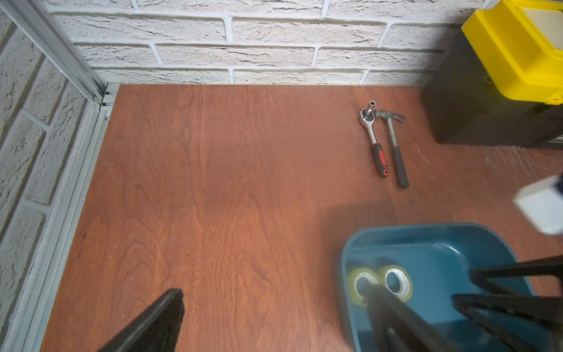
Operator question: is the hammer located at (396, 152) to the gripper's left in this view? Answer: No.
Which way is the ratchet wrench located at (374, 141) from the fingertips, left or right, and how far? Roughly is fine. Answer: I'd say 19 cm right.
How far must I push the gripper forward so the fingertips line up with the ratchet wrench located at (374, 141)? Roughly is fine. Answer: Roughly 32 cm ahead of the tips.
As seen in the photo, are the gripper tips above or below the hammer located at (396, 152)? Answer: The gripper tips appear below the hammer located at (396, 152) in the photo.
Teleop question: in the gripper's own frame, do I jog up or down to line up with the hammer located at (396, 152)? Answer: It's down in the gripper's frame.
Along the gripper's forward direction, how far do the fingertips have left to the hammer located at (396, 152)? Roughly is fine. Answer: The hammer located at (396, 152): 31 cm.
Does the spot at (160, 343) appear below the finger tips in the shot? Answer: Yes.
